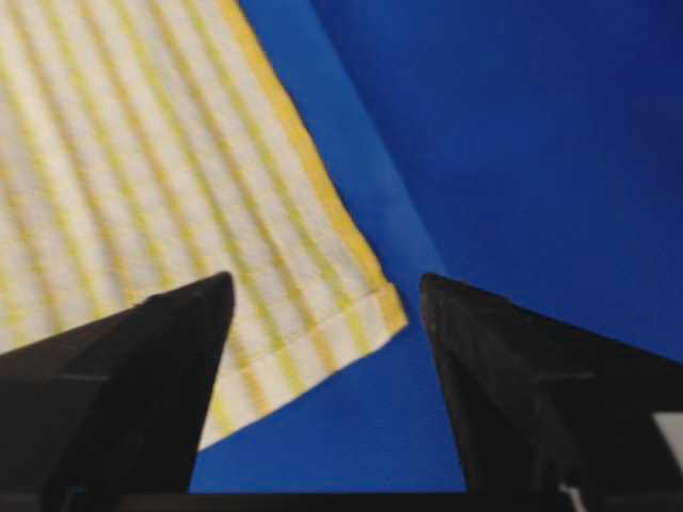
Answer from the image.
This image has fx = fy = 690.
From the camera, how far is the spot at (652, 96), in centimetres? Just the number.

28.4

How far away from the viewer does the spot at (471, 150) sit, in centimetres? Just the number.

27.3

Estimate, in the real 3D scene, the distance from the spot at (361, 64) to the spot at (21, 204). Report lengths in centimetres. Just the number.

14.5

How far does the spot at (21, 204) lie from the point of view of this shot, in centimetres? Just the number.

26.5

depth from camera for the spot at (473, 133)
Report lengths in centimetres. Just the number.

27.6

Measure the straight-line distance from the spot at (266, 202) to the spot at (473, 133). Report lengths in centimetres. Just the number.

8.7

